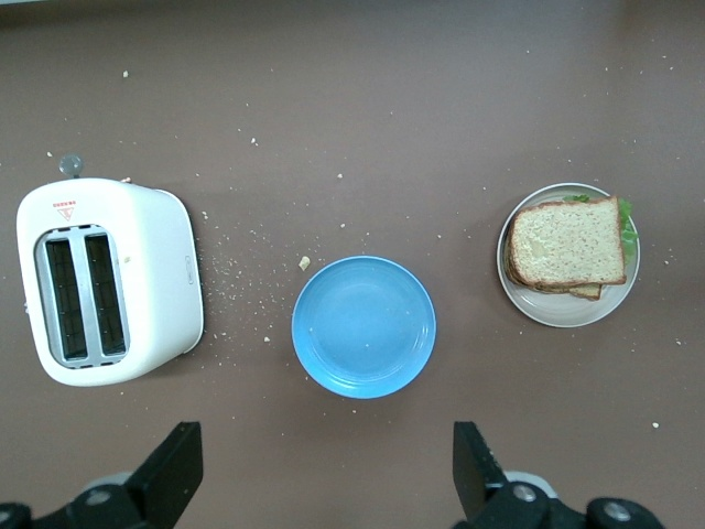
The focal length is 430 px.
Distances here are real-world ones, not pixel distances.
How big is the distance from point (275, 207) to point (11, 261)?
0.386 metres

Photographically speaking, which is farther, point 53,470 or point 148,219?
point 53,470

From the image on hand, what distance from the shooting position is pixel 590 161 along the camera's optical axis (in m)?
0.596

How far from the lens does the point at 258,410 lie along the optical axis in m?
0.617

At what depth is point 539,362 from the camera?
611mm

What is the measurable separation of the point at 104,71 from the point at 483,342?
0.656 m

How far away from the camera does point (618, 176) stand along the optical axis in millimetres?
597

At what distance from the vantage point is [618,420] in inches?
24.20

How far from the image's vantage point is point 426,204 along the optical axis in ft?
1.968

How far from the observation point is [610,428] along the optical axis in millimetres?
615

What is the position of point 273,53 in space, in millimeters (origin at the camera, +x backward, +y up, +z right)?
(-588, 300, -115)

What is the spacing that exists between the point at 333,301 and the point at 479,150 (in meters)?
0.294

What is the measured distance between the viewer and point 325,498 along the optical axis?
0.624 metres

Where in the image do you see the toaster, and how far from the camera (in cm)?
(108, 280), 46.7 cm

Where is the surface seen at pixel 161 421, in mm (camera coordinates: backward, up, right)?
(-618, -222, -284)

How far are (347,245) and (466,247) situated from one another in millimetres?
168

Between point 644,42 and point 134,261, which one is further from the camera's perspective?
point 644,42

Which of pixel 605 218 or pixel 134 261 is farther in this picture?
pixel 605 218
